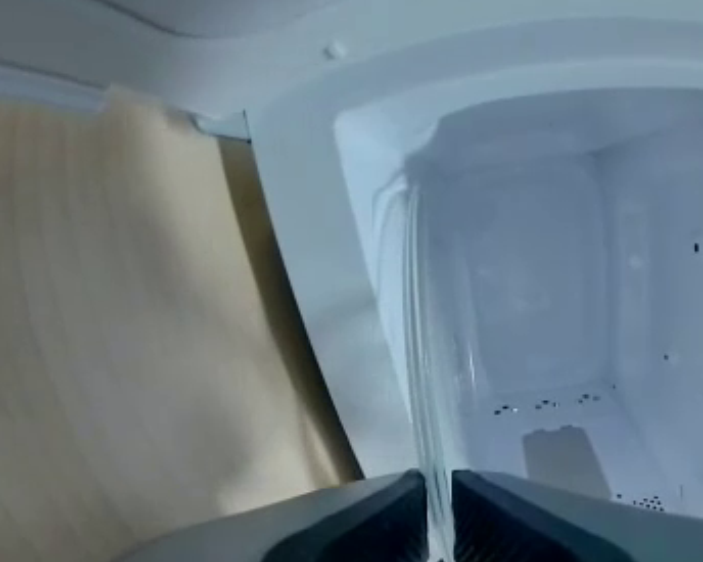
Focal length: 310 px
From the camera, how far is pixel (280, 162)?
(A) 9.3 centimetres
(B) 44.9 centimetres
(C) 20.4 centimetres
A
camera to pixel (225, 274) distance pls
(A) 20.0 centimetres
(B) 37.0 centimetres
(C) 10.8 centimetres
C
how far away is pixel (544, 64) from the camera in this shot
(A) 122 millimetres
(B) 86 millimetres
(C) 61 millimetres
C
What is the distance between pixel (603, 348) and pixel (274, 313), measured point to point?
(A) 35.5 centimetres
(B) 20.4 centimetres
A
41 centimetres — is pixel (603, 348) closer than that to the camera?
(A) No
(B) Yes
B
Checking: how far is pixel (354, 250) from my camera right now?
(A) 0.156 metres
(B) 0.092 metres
B
